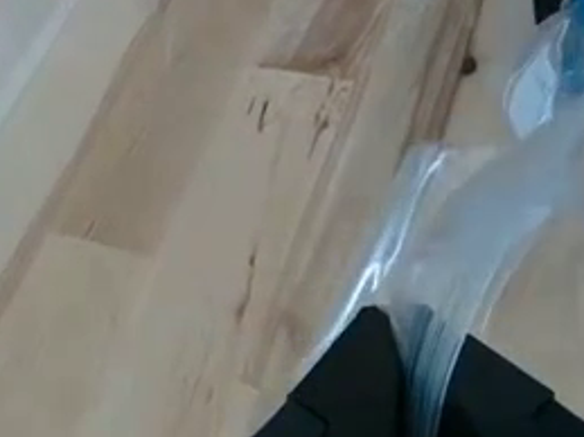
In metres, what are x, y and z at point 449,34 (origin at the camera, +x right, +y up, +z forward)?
(0.059, 0.068, 0.268)

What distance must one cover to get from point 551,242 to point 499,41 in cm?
8.2

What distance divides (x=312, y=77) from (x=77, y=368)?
0.429ft

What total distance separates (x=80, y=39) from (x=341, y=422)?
274 mm

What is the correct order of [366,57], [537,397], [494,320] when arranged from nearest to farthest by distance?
[537,397]
[494,320]
[366,57]

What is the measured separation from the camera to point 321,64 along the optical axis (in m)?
0.27

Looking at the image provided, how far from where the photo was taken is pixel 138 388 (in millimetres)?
225

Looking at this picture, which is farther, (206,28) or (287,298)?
(206,28)

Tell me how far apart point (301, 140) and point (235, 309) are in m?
0.07

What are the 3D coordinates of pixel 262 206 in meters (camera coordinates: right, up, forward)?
(-0.010, 0.004, 0.248)

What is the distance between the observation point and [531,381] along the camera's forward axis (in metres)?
0.08

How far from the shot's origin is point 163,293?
24.0 centimetres

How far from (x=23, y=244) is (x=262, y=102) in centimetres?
10.0

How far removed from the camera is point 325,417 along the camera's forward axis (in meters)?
0.07

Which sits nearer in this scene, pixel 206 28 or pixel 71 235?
pixel 71 235

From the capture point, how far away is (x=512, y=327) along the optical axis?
0.690ft

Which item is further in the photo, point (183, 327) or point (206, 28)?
point (206, 28)

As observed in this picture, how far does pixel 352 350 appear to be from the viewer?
8.6 centimetres

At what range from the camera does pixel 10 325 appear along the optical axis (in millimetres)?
246

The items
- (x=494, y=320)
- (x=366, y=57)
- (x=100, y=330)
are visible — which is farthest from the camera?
(x=366, y=57)

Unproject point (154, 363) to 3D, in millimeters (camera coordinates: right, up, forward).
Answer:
(-43, -45, 228)

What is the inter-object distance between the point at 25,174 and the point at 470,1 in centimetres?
18.0

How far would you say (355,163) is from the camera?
0.816 feet
